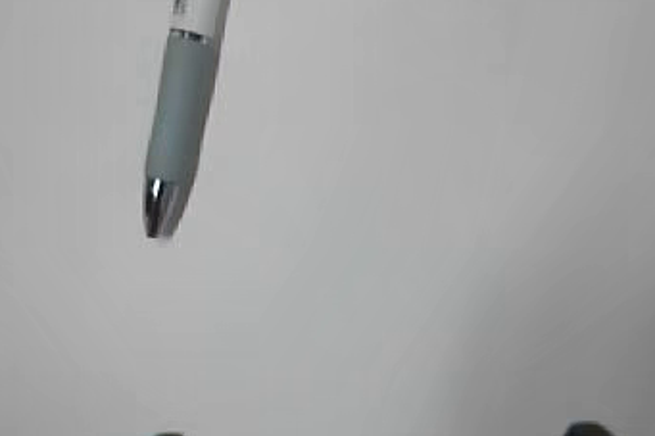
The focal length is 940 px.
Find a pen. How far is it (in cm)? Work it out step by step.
Location: (179, 98)
Edges: (166, 49), (217, 60)
Size in the image = √((217 − 166)² + (60 − 49)²) = 52 px
True size ≈ 1.3 cm
Depth = focal length × true size ÷ size in the image = 940 × 1.3 ÷ 52 = 23.5 cm
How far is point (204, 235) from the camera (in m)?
0.258
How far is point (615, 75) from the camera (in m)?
0.249
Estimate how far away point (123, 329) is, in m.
0.262
